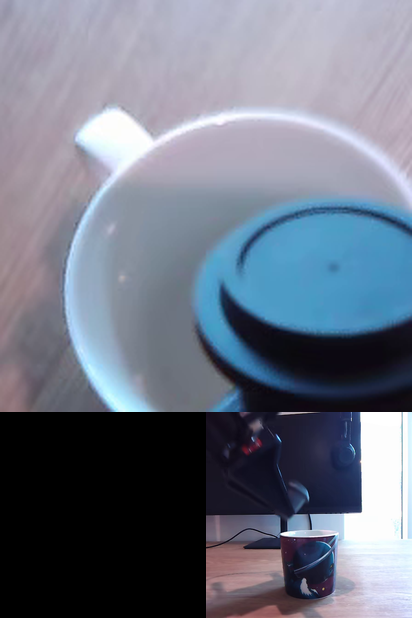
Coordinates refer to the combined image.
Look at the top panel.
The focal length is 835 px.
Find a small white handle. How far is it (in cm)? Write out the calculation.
Location: (107, 135)
Edges: (93, 158), (133, 118)
Size in pixels = sqrt((133 - 93)**2 + (158 - 118)**2) = 57 px
Real size ~ 1.4 cm
Depth = focal length * real size / size in pixels = 835 * 1.4 / 57 = 20.5 cm
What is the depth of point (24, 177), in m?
0.28
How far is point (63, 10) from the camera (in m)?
0.30
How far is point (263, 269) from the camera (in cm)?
9.4
